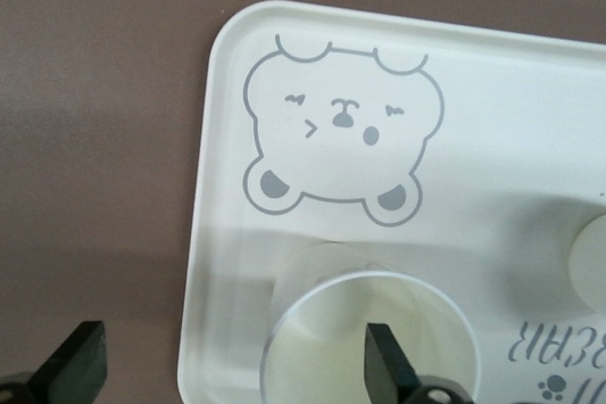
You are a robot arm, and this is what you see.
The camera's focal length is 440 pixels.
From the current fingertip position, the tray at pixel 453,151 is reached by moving 10.9 cm right, 7.1 cm up and 7.0 cm forward.
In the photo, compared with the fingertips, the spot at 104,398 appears lower.
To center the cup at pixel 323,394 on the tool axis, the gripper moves 3.7 cm right and 3.6 cm down.
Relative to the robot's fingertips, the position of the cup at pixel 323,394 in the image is lower.
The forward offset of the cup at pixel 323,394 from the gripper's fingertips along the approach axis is 2.9 cm.
